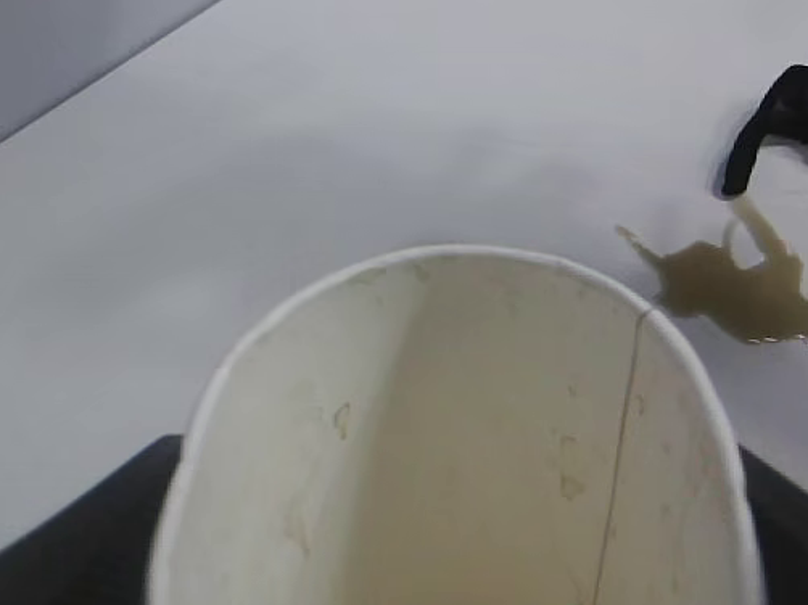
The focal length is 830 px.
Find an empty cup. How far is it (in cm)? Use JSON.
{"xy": [454, 464], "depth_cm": 16.3}
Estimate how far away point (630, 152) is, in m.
0.35
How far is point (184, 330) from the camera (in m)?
0.29
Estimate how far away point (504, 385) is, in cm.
15.3
